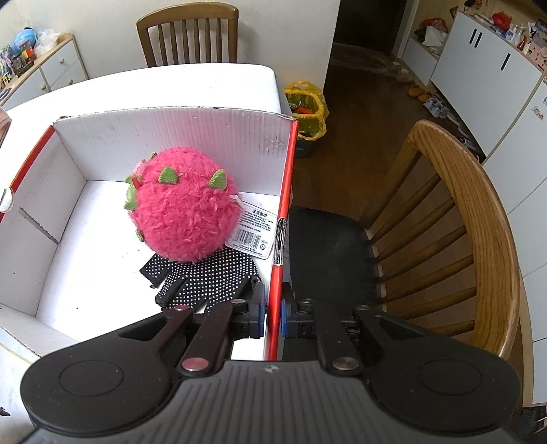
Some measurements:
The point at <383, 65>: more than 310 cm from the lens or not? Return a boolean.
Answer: false
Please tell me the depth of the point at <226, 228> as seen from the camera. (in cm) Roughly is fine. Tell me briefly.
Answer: The point at <226, 228> has a depth from the camera of 20 cm.
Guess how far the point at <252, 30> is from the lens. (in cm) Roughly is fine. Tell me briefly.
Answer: The estimated depth of the point at <252, 30> from the camera is 86 cm.
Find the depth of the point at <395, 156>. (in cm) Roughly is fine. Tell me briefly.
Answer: The depth of the point at <395, 156> is 132 cm.
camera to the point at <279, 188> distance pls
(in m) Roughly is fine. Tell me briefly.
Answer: The point at <279, 188> sits 0.25 m from the camera.
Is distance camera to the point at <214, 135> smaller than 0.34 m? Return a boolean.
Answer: true
